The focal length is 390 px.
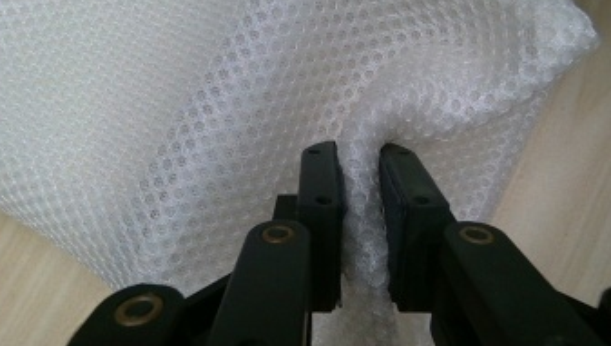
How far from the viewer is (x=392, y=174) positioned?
8.8 cm

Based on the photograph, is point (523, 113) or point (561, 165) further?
point (561, 165)

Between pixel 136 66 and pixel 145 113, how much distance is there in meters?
0.02

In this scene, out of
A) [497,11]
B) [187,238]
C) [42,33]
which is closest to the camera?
[497,11]

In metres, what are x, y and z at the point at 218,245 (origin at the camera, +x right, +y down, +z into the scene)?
(-0.025, 0.021, 0.116)

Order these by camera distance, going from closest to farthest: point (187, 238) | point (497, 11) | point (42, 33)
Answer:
point (497, 11)
point (187, 238)
point (42, 33)

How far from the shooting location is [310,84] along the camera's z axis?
0.12m

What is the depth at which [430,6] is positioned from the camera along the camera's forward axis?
0.335 feet

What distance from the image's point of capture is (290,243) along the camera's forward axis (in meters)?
0.07

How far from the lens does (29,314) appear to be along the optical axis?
0.14 meters

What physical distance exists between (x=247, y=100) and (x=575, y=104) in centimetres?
11.6

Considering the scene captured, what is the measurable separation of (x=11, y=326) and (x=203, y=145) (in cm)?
9.3

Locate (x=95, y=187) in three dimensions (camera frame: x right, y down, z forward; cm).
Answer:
(-6.7, 0.5, 12.9)

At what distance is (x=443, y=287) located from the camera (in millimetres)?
74

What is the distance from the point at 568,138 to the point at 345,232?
0.10 meters

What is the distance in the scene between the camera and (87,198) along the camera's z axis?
0.13 m

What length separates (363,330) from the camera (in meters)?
0.09

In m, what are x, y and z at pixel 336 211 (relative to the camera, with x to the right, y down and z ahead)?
(0.006, 0.008, 0.080)

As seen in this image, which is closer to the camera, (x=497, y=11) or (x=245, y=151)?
(x=497, y=11)

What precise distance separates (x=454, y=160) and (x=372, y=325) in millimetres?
49

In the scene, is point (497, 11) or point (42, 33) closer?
point (497, 11)

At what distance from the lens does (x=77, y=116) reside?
139mm

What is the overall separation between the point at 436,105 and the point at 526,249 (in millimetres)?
66
